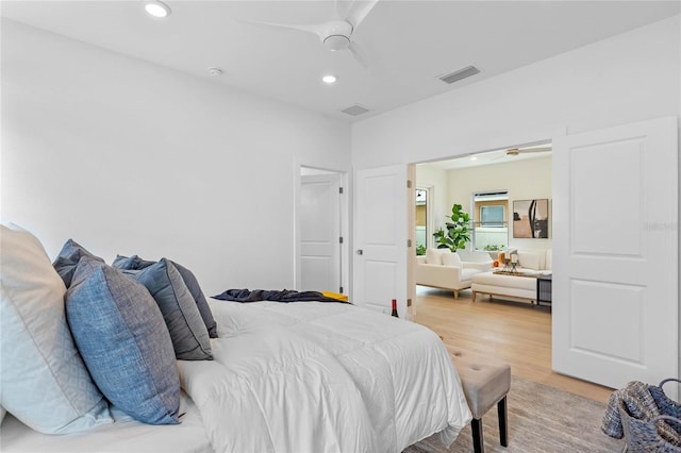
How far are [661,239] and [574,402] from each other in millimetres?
1349

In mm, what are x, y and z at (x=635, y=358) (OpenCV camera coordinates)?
(2247, 1008, 2605)

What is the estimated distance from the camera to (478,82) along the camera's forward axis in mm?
3646

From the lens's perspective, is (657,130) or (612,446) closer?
(612,446)

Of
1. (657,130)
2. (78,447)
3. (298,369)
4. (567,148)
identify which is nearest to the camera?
(78,447)

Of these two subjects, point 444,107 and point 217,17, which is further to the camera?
point 444,107

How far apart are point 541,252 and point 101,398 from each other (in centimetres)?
749

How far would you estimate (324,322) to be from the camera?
1.85m

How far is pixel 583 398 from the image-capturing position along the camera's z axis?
2580mm

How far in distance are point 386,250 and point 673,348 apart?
2.78m

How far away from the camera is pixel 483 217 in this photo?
8.44m

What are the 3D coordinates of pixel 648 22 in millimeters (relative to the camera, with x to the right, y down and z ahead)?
(2354, -1557, 2617)

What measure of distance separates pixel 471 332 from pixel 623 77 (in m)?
2.95

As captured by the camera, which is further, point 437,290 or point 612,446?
point 437,290

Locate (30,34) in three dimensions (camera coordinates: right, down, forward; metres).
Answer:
(-2.37, -1.46, 2.61)

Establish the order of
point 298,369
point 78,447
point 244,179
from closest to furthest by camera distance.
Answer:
point 78,447 → point 298,369 → point 244,179

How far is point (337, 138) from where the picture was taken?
4848 mm

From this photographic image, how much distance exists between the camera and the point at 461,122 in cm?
383

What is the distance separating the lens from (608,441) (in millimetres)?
2020

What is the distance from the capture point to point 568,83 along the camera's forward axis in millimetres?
3033

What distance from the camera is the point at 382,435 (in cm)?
139

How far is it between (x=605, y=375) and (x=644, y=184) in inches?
60.2

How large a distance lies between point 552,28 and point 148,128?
353 centimetres
